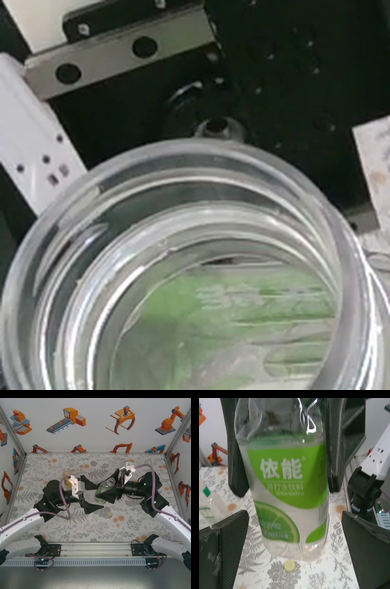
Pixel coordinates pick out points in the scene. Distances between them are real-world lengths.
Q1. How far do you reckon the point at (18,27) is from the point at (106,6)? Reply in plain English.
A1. My estimate is 0.023 meters.

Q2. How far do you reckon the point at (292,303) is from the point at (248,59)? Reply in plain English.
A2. My estimate is 0.079 meters.

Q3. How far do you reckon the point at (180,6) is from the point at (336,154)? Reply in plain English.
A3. My estimate is 0.052 meters.

